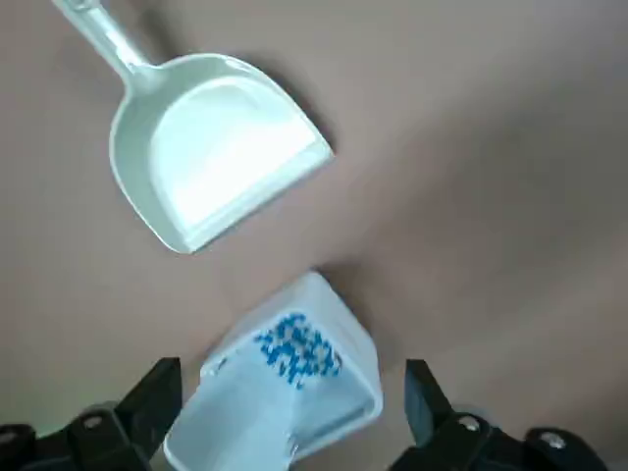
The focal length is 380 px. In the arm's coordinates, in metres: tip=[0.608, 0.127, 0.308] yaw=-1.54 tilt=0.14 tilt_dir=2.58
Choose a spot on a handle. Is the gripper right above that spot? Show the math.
Handle: at (90, 19)
Spot straight below the gripper: (333, 220)
Offset right in the picture ≈ -0.227 m
Offset up in the picture ≈ 0.207 m
Picture right, in the arm's axes = (cos(yaw), sin(yaw)) = (cos(-1.54), sin(-1.54)) = (0.031, -1.000)
Picture up, in the arm's axes = (-sin(yaw), cos(yaw)) = (1.000, 0.031)
Move = offset right · picture right + offset up · picture up = -0.227 · (0.031, -1.000) + 0.207 · (1.000, 0.031) = (0.200, 0.233) m
Target = tip + move = (0.608, 0.127) + (0.200, 0.233) = (0.808, 0.360) m
Length of the move = √(0.200² + 0.233²) = 0.307 m
Lined up (within 0.02 m)? 0.307 ≥ 0.02, so no
